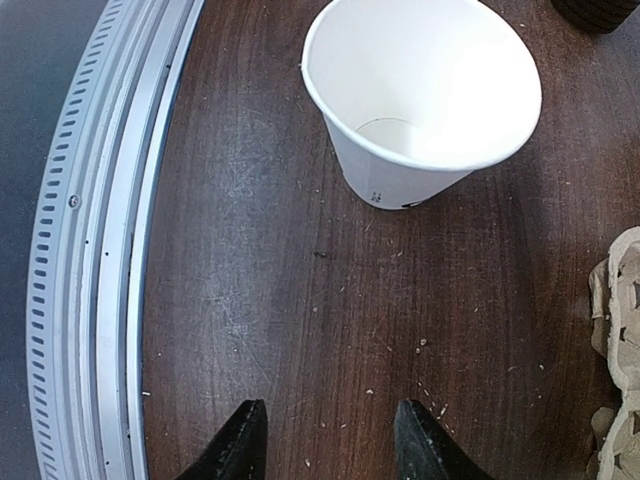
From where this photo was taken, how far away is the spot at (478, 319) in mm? 194mm
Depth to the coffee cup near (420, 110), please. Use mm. 192mm
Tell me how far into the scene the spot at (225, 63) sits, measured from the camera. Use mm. 231mm
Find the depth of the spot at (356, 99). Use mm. 175mm
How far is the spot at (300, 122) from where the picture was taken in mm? 219mm
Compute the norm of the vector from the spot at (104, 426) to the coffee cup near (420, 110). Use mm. 316mm
